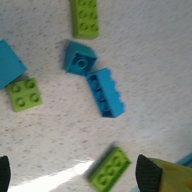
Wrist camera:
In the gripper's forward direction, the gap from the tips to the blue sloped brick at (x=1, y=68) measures 4.5 inches.
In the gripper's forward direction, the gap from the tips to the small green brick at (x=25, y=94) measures 4.8 inches.
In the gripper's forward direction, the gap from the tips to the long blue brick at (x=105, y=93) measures 6.0 inches.
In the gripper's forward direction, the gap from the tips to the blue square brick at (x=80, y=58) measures 6.6 inches.
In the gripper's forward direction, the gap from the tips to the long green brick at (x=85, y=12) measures 8.0 inches.
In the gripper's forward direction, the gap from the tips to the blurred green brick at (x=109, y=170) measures 4.8 inches.
